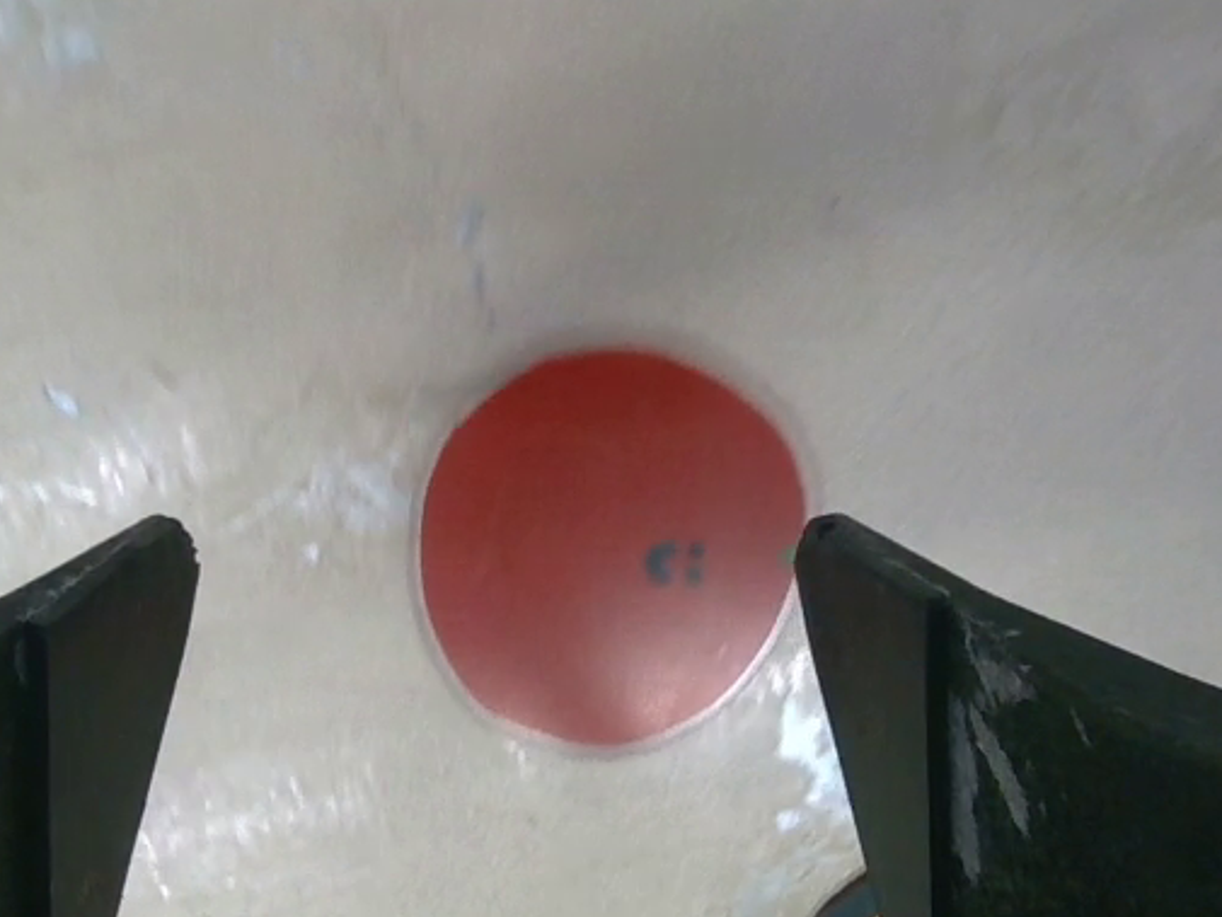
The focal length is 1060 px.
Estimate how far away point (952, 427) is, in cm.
20.8
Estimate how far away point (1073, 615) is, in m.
0.215
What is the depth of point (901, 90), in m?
0.195
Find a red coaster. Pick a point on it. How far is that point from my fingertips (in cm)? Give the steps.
Where the fingertips would meet: at (494, 534), depth ≈ 15.0 cm
Red coaster: at (618, 499), depth ≈ 21.3 cm
Ahead = object depth − fingertip depth = 21.3 − 15.0 = 6.3 cm
Right of the fingertips ≈ 2.4 cm
Down from the fingertips ≈ 0.0 cm
Distance = √(ahead² + right² + down²) = √(6.3² + 2.4² + 0.0²) = 6.7 cm
